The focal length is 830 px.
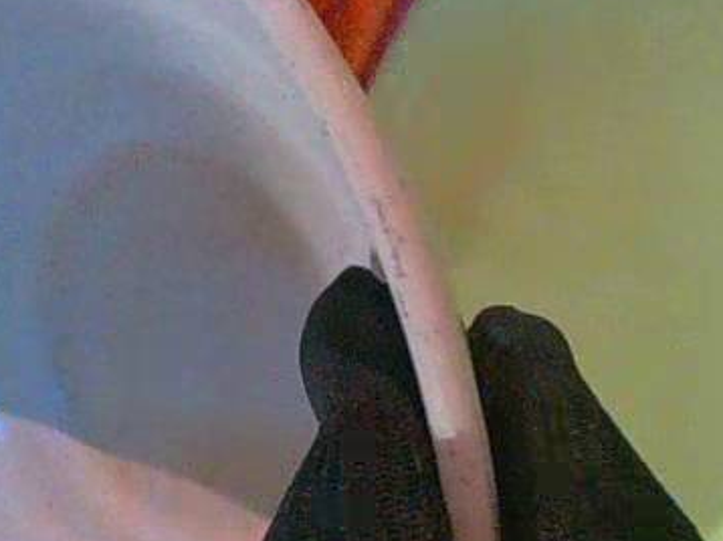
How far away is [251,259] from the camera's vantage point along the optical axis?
125 millimetres

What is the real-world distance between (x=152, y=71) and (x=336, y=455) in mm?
68

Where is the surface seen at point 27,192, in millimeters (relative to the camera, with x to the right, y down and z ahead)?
(-58, -13, 142)

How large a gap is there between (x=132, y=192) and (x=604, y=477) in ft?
0.306

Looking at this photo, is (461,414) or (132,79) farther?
(132,79)

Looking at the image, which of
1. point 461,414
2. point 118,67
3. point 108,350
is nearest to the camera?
point 461,414

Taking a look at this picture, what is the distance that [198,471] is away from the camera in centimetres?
14.4

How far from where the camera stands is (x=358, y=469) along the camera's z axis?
2.54 inches

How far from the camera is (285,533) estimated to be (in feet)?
0.216

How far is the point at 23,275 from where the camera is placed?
0.150 meters

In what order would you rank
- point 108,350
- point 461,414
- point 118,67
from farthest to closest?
point 108,350 > point 118,67 > point 461,414

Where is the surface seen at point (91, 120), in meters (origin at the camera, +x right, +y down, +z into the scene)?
(-0.042, -0.023, 0.128)

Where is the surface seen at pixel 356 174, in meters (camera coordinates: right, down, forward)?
(0.000, -0.007, 0.066)

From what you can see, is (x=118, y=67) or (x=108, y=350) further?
(x=108, y=350)

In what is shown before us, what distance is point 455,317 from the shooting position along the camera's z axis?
69 mm

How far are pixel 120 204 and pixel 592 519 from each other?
0.098 metres

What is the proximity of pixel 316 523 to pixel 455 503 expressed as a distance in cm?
1.1

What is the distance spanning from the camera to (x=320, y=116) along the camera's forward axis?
0.215ft

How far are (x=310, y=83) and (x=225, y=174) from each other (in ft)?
0.189

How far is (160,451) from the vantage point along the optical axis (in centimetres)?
14.9

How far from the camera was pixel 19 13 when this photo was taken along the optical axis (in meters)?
0.116

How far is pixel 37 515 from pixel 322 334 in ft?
0.358
